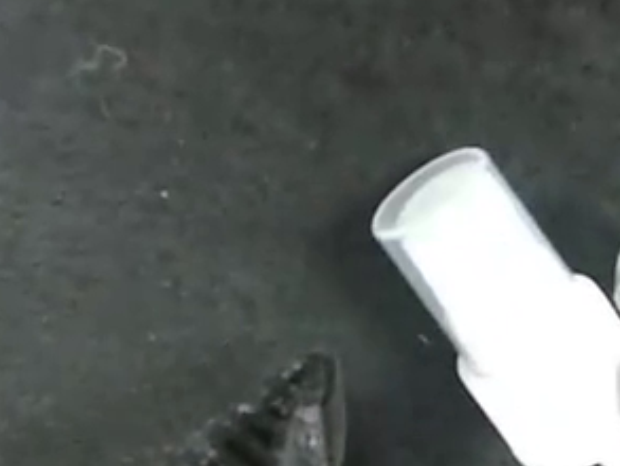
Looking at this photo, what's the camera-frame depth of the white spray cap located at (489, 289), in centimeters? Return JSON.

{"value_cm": 12.1}

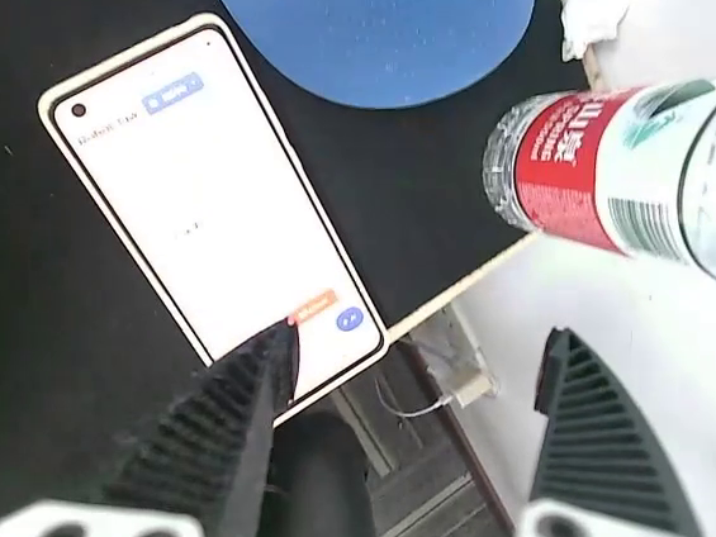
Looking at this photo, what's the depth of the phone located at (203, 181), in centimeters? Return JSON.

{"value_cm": 23.1}

